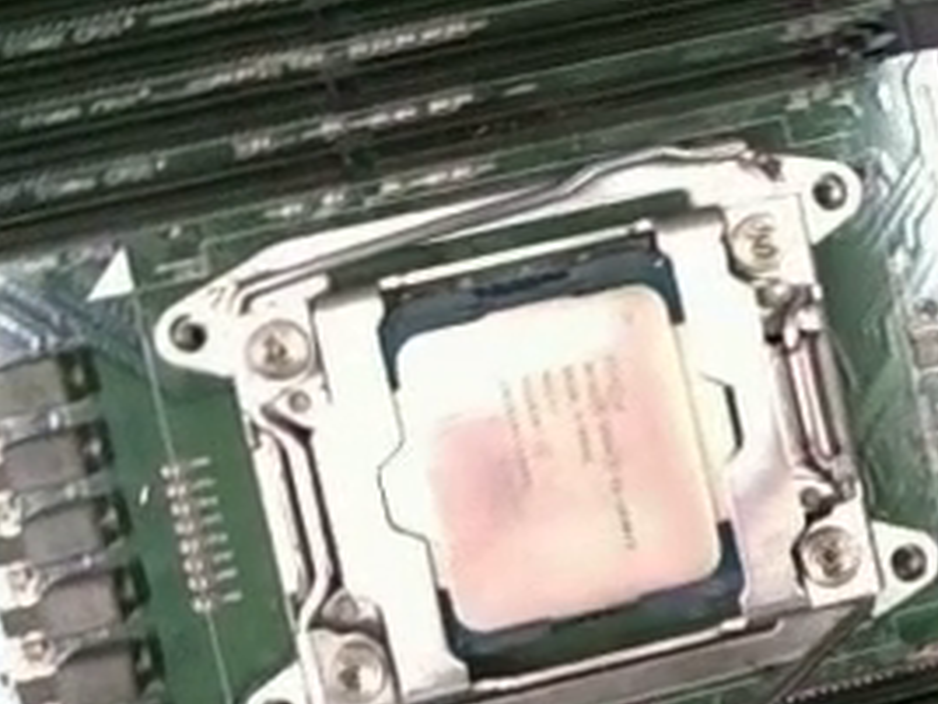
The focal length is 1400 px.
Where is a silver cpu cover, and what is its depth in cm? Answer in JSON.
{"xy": [554, 450], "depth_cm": 19.3}
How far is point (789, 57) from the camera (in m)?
0.200
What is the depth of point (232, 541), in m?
0.196
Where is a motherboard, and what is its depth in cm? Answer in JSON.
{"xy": [190, 394], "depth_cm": 19.6}
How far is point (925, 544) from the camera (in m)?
0.206
